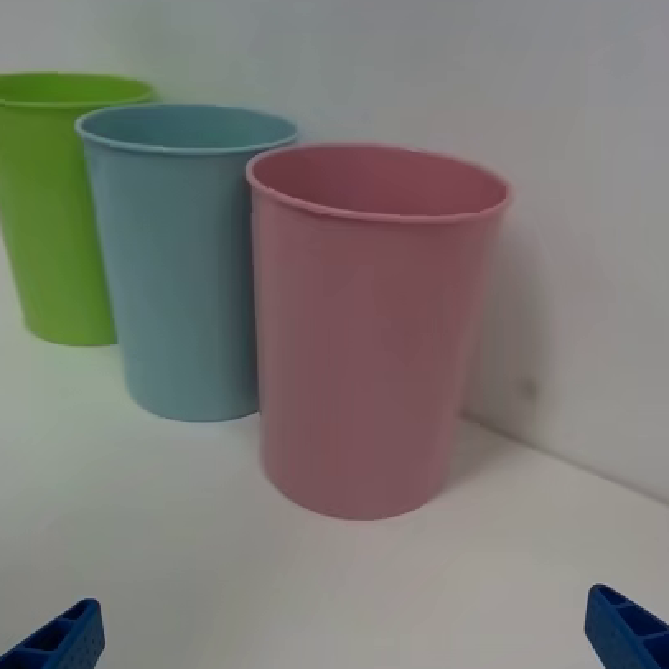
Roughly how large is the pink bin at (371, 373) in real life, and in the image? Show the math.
Real span ≈ 26.6 cm
Edge pixels: (377, 145), (377, 518)
Span in the image = 518 - 145 = 373 px
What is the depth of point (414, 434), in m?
0.434
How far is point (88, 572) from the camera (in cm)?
41.2
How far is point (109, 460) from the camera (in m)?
0.504
